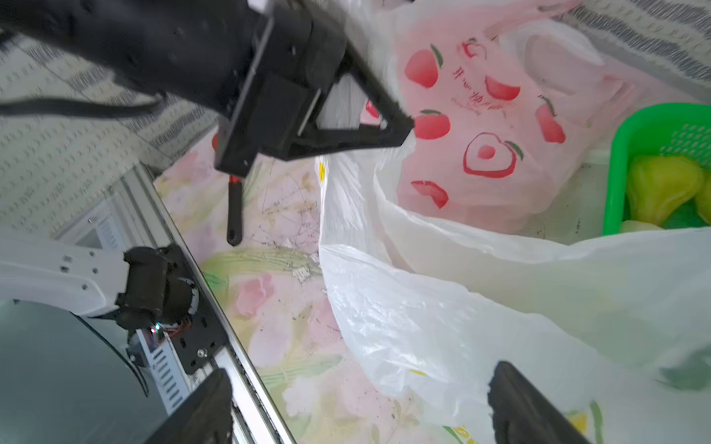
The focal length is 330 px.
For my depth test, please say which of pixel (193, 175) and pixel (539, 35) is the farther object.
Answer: Pixel (193, 175) is farther.
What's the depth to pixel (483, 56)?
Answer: It's roughly 46.9 centimetres from the lens.
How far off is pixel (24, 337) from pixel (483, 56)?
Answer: I get 87.2 centimetres.
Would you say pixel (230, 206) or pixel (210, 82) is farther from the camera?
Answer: My answer is pixel (230, 206).
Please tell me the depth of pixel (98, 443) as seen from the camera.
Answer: Looks like 49.3 centimetres.
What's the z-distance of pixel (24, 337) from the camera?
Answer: Approximately 58.5 centimetres.
